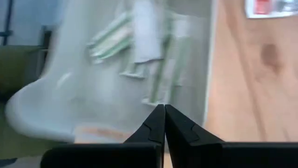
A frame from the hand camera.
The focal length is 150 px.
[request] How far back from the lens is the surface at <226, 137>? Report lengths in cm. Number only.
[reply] 16.0
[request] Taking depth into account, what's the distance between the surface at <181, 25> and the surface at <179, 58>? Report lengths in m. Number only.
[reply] 0.045
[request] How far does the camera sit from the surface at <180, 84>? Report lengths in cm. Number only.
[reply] 18.0
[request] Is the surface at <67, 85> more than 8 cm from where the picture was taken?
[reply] Yes
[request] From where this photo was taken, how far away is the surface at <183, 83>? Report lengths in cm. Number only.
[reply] 18.0
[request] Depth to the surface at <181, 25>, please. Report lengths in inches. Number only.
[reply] 7.6
